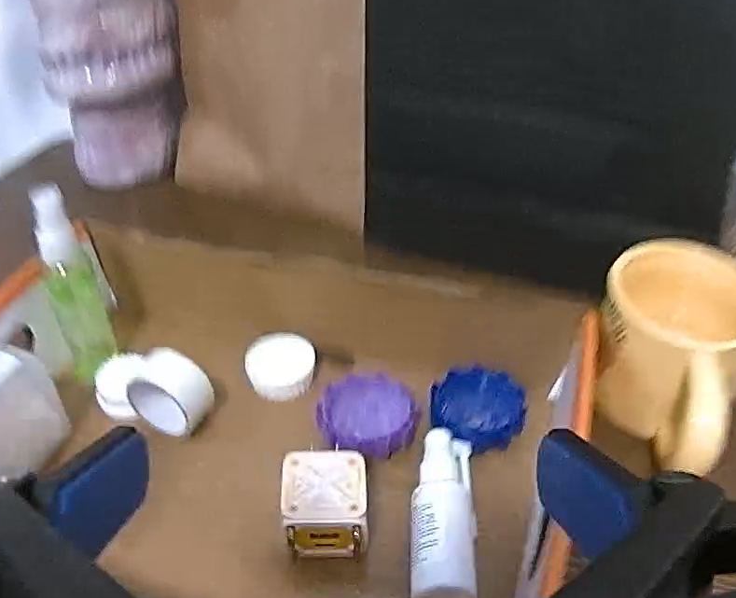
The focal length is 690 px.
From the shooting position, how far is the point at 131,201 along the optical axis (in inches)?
24.03

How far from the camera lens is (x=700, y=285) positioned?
38.3cm

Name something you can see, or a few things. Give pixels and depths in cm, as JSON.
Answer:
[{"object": "brown paper bag", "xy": [270, 49], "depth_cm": 52.9}, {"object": "green spray bottle", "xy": [76, 320], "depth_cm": 39.3}, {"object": "small white spray bottle", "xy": [442, 525], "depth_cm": 30.6}, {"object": "white charger cube", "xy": [326, 502], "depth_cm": 30.8}, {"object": "blue lid", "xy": [479, 409], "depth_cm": 37.3}, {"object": "yellow mug", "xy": [685, 348], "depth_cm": 32.8}]

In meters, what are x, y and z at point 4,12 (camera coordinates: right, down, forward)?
(-0.445, -0.349, 0.717)

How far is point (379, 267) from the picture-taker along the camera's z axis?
1.711 feet

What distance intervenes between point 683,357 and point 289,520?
0.210 m

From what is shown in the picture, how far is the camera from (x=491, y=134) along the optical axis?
0.451 m

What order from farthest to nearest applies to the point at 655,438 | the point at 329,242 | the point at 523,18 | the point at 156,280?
the point at 329,242 > the point at 156,280 > the point at 523,18 > the point at 655,438

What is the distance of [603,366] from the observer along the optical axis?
37.6 cm

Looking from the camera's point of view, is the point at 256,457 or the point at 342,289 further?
the point at 342,289

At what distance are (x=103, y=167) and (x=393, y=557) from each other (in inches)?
18.80

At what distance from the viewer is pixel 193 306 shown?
17.87 inches

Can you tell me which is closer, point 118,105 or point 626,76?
point 626,76

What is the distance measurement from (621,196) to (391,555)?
0.887 feet

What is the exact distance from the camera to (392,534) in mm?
332

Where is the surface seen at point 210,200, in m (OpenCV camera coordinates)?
(-0.141, -0.088, 0.610)

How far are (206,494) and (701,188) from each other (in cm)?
34.9

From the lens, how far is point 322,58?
1.672 feet
